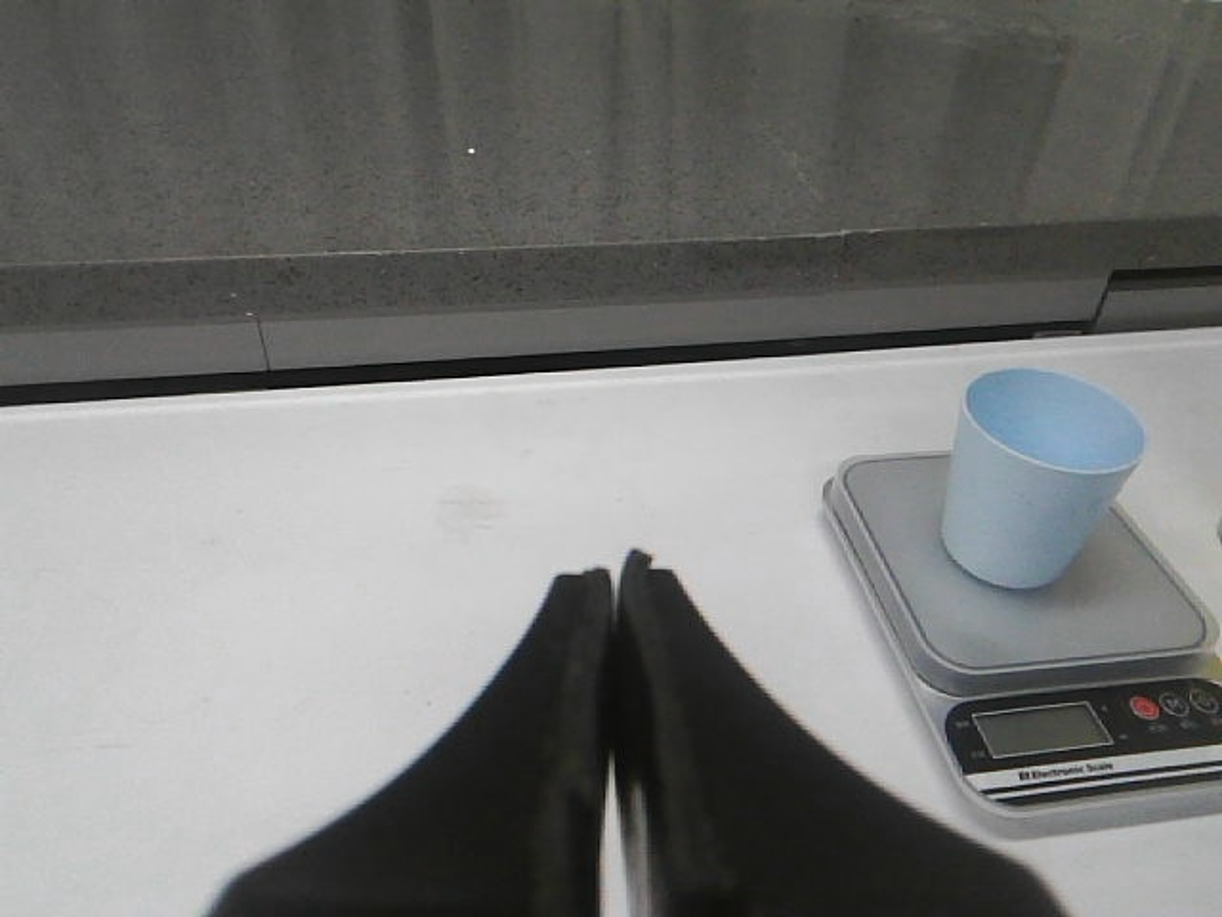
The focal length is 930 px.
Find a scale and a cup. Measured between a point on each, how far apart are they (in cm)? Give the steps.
Scale: at (1072, 692), depth ≈ 41.2 cm
Cup: at (1007, 526), depth ≈ 41.2 cm
Gap in the image plane ≈ 7.8 cm
Depth gap = 41.2 - 41.2 = 0.0 cm
Straight-line distance = √(gap in the image plane² + depth gap²) = √(7.8² + 0.0²) = 7.8 cm
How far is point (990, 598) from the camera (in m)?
0.435
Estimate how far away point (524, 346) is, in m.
0.632
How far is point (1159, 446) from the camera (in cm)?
59.2
